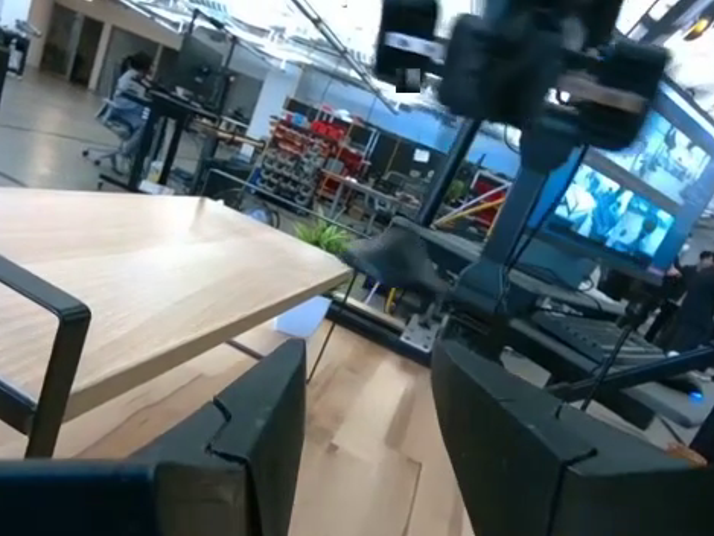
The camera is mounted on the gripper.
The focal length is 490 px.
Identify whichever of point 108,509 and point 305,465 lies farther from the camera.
point 305,465
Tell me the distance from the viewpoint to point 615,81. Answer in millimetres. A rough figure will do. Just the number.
301
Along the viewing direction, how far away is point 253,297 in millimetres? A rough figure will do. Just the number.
306
